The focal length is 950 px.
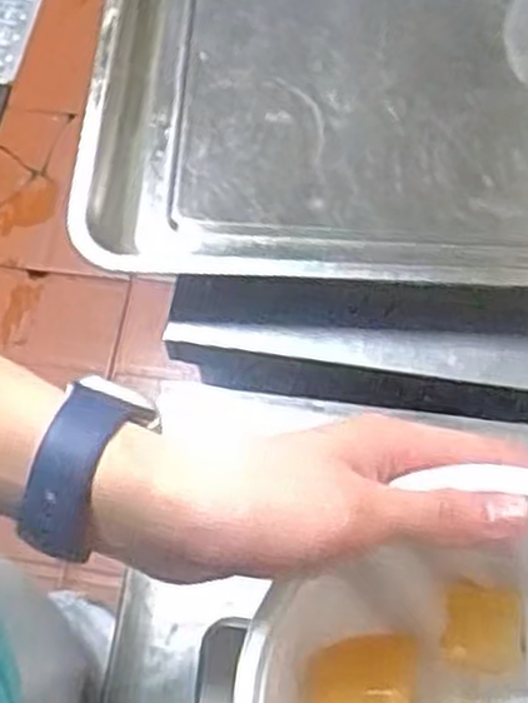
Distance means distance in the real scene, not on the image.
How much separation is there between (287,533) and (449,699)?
0.411ft

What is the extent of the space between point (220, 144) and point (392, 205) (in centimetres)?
12.9

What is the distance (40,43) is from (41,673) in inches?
59.36

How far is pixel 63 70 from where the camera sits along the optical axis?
171.8 centimetres

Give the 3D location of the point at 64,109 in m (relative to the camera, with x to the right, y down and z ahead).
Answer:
(-0.358, -0.434, 1.663)

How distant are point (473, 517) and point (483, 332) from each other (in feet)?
1.057

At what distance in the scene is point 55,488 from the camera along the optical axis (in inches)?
12.62

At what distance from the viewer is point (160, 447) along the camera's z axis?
327 millimetres

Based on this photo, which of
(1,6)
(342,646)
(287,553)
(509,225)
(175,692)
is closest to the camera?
(287,553)

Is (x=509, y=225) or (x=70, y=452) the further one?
(x=509, y=225)

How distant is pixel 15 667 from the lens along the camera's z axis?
475mm

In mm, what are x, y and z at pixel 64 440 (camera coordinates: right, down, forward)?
(-67, 29, 323)

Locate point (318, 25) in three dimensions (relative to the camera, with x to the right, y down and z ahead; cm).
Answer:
(4.2, -25.1, 70.9)

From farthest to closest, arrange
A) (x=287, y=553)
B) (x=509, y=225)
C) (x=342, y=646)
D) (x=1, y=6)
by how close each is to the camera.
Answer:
1. (x=1, y=6)
2. (x=509, y=225)
3. (x=342, y=646)
4. (x=287, y=553)

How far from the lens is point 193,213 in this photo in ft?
2.141

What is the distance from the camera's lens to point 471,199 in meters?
0.658

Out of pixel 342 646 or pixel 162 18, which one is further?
pixel 162 18

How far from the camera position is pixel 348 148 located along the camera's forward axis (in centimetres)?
66.8

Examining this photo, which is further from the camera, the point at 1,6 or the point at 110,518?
the point at 1,6

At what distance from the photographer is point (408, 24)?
711 mm

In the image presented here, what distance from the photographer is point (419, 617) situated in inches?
15.20

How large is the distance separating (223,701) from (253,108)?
0.420m

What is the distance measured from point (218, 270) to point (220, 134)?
0.441ft
